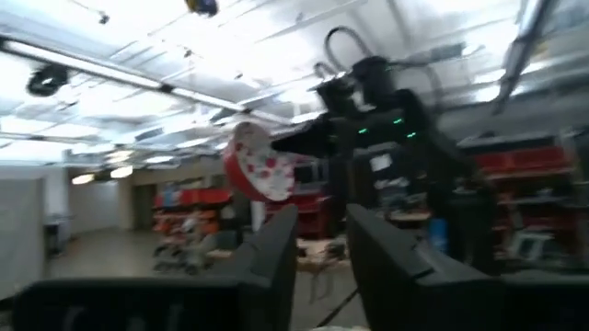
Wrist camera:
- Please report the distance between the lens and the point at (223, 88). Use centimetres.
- about 411.8 centimetres
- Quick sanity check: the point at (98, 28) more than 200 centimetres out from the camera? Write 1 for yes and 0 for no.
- 1
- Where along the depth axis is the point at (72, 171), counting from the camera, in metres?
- about 5.260 metres
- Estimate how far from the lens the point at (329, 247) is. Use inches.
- about 89.5 inches
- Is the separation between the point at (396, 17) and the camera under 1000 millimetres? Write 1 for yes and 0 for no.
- 0
